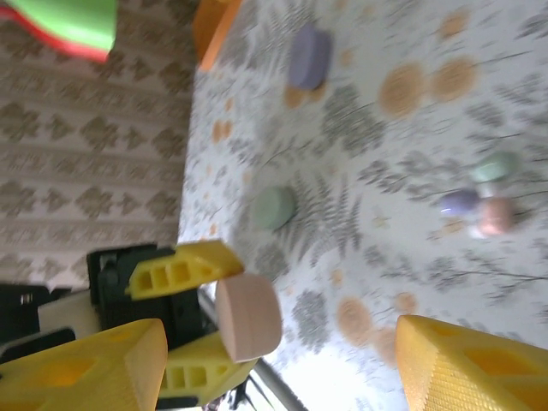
Q: depth of point <205, 145> relative to point <155, 293>, how much more
[A] 62.1 cm
[B] 42.2 cm
[C] 91.5 cm
A: [B] 42.2 cm
Q: which is nearer, point <16, 216> or point <348, 103>
[A] point <348, 103>
[B] point <16, 216>
A: [A] point <348, 103>
Q: What distance is point <387, 107> from the camera at?
[A] 234.9 cm
[B] 114.1 cm
[C] 27.0 cm
[D] 55.5 cm
A: [C] 27.0 cm
Q: Looking at this photo, what's the depth of point <372, 131>?
[A] 28.1 cm
[B] 43.9 cm
A: [A] 28.1 cm
